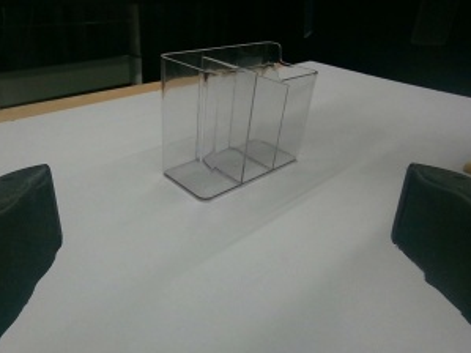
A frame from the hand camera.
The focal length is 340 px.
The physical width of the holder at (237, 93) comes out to 5.1 in.
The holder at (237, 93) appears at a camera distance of 10.0 in.
